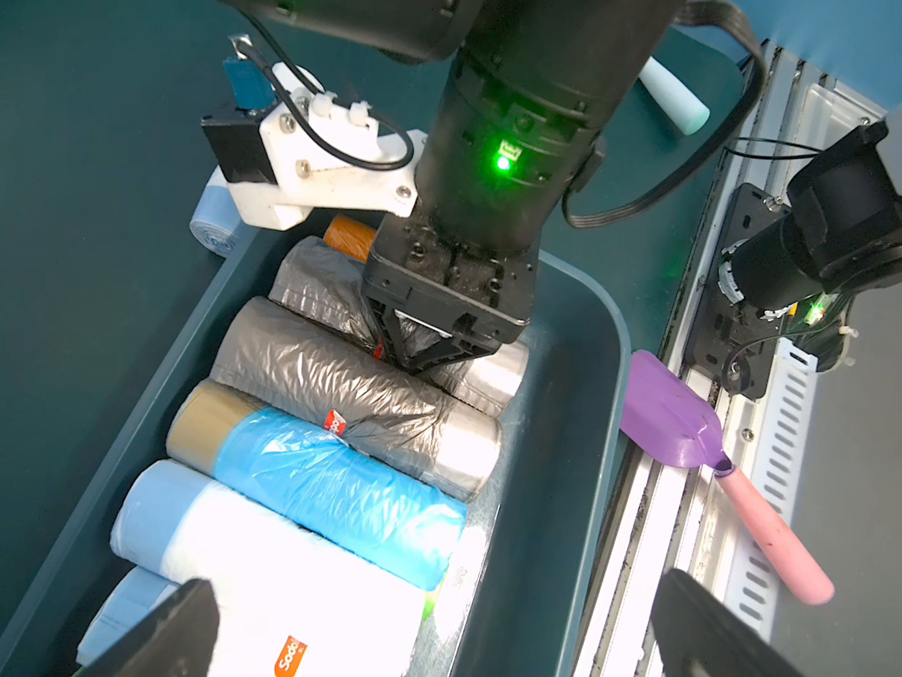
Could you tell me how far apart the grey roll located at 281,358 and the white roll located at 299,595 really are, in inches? approx. 4.1 in
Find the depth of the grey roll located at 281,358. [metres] approx. 0.219 m
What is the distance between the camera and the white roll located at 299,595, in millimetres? approx. 201 mm
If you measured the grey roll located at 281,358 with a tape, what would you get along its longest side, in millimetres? approx. 151 mm
